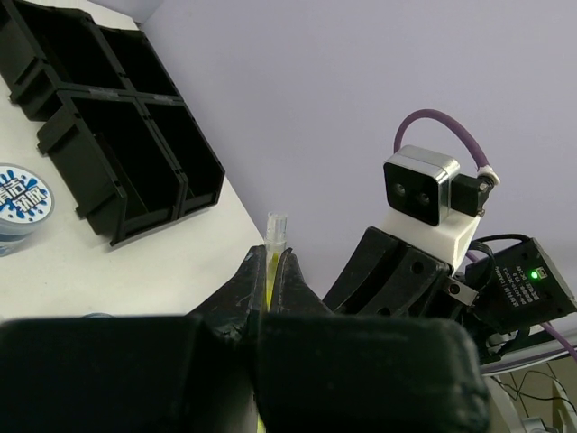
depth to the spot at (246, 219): 75.2 cm
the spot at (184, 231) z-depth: 57.2 cm
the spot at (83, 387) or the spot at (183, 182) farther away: The spot at (183, 182)
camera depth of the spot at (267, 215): 80.3 cm
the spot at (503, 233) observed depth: 65.3 cm
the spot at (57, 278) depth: 37.3 cm
